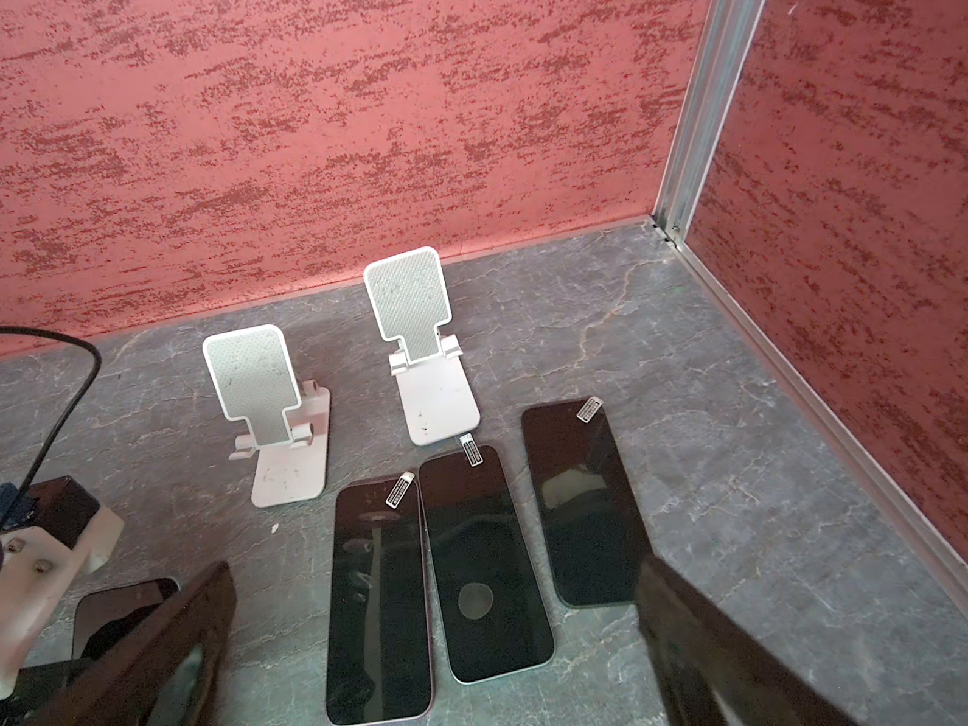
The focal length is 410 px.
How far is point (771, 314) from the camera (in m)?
0.431
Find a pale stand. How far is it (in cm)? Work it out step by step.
Pixel: (247, 356)
Opposite edges: (254, 326), (298, 501)
Apparent size = sqrt((298 - 254)^2 + (501 - 326)^2) = 180 px
Physical size: about 14.6 cm
Distance from the camera = focal length * physical size / apparent size = 410 * 14.6 / 180 = 33.3 cm
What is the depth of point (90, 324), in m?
0.565
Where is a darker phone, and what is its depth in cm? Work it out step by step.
Pixel: (381, 638)
Opposite edges: (329, 603), (425, 597)
Apparent size = sqrt((425 - 329)^2 + (603 - 597)^2) = 96 px
Physical size: about 7.0 cm
Distance from the camera = focal length * physical size / apparent size = 410 * 7.0 / 96 = 29.9 cm
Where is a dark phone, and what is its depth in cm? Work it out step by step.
Pixel: (498, 633)
Opposite edges: (435, 575), (527, 551)
Apparent size = sqrt((527 - 435)^2 + (575 - 551)^2) = 95 px
Physical size: about 6.9 cm
Distance from the camera = focal length * physical size / apparent size = 410 * 6.9 / 95 = 29.8 cm
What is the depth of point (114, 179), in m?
0.434
